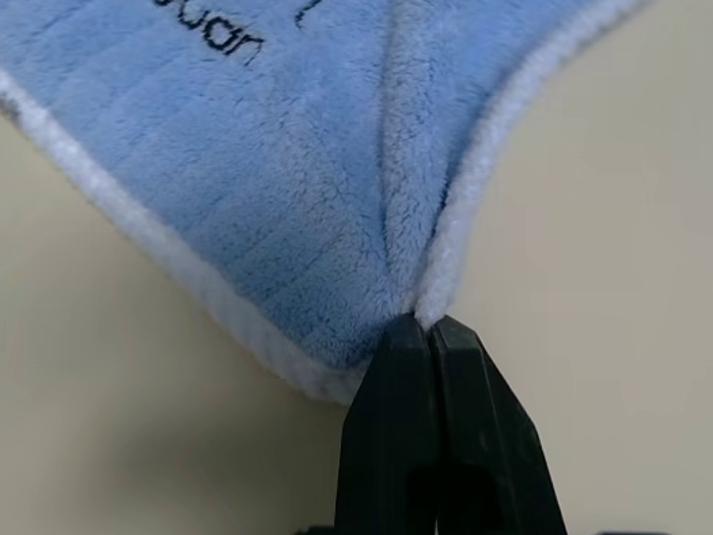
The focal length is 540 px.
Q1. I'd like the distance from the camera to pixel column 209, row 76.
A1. Its depth is about 12.6 cm.

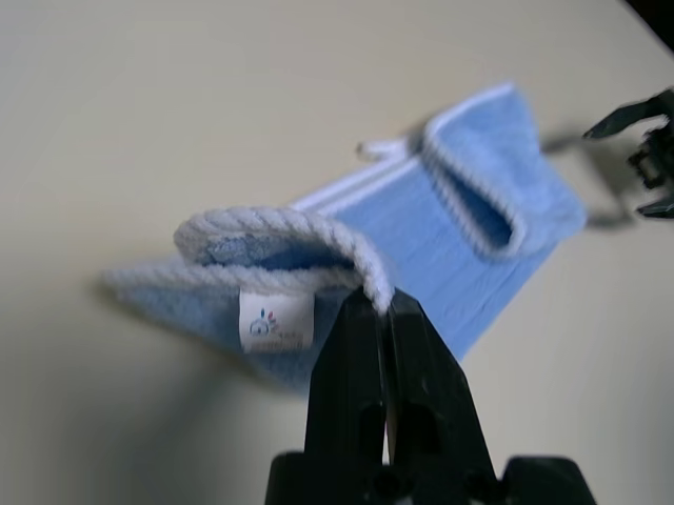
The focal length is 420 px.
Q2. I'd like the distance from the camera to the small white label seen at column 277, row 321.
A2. Its depth is about 12.6 cm.

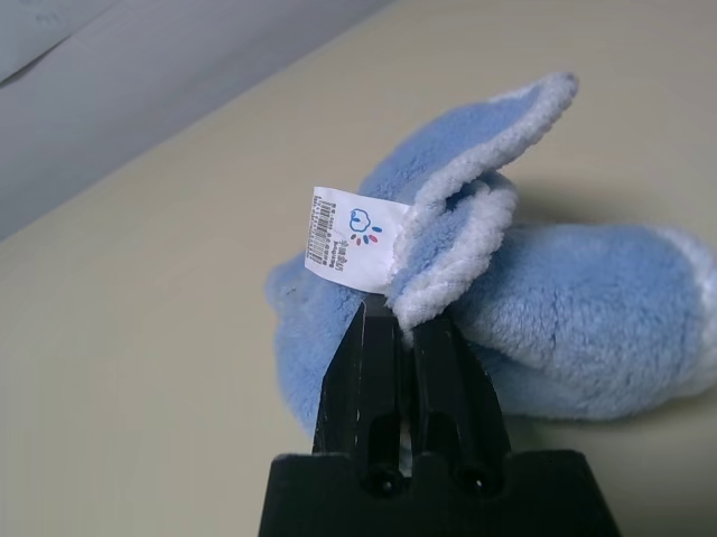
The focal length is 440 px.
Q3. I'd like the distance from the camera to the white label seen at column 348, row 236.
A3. Its depth is about 13.1 cm.

